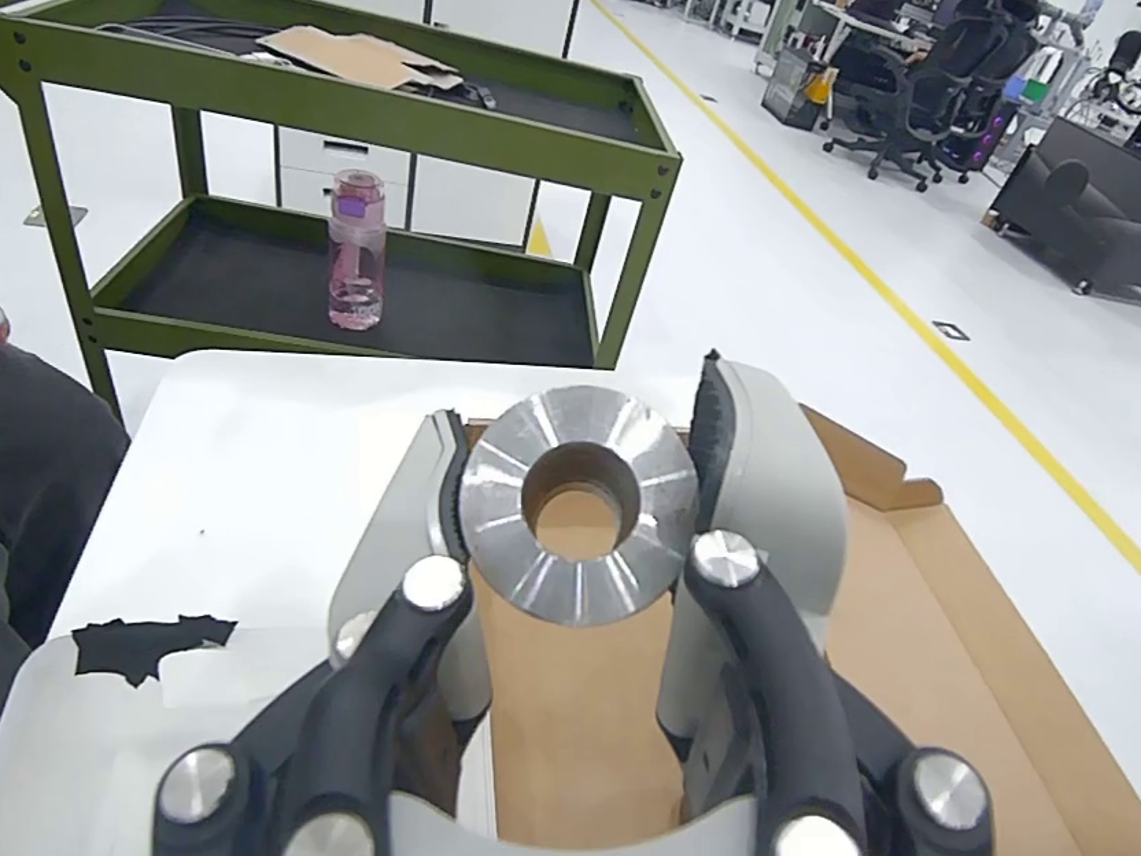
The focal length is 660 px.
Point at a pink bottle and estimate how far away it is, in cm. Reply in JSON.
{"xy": [359, 198], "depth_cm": 83.0}
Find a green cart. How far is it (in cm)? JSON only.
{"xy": [225, 273], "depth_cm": 96.9}
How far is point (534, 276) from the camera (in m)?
1.136
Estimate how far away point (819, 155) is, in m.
3.959
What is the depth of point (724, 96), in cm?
444.4
